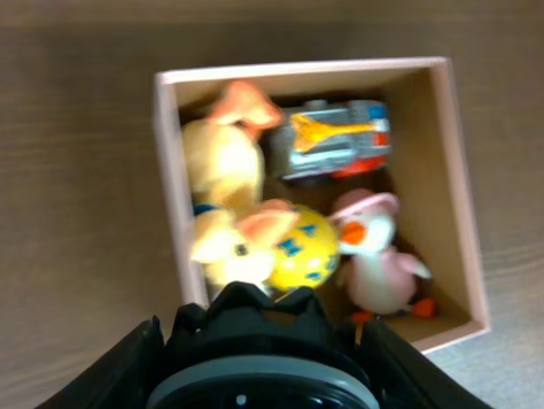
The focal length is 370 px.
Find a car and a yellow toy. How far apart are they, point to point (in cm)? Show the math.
Car: pixel (347, 151), depth ≈ 25.9 cm
Yellow toy: pixel (305, 254), depth ≈ 25.0 cm
Gap across the image ≈ 7.6 cm
Depth gap = 25.9 - 25.0 = 0.9 cm
Straight-line distance = √(gap across the image² + depth gap²) = √(7.6² + 0.9²) = 7.7 cm
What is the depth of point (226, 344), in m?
0.073
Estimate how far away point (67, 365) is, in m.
0.265
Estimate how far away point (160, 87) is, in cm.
19.7
